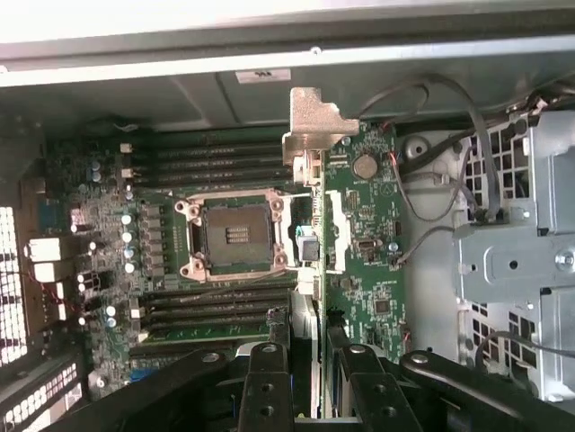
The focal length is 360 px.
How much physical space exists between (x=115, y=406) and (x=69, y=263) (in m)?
0.261

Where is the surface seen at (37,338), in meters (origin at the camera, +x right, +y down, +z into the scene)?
(-0.198, 0.094, 0.278)

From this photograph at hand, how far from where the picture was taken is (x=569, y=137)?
22.9 centimetres

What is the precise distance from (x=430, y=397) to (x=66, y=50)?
0.625 feet

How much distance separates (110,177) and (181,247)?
8.4cm

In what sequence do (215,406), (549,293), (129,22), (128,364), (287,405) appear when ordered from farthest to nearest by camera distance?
(128,364) > (549,293) > (129,22) > (215,406) > (287,405)

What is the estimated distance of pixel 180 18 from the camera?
0.150 meters

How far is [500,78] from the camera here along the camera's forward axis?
224mm

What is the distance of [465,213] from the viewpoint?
315 mm

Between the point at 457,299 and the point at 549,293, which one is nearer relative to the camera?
the point at 549,293

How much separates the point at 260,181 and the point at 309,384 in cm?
20.0

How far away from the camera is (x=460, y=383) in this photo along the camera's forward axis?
88mm

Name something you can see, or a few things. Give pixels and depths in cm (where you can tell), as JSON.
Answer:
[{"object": "CPU socket", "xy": [235, 236], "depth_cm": 30.4}, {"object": "gpu", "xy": [311, 247]}]

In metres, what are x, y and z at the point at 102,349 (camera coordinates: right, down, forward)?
(-0.161, 0.113, 0.307)

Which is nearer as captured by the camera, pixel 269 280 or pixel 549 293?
pixel 549 293

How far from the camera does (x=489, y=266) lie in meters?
0.229

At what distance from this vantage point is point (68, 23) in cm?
15.0

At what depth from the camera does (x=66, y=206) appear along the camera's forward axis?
0.302 metres
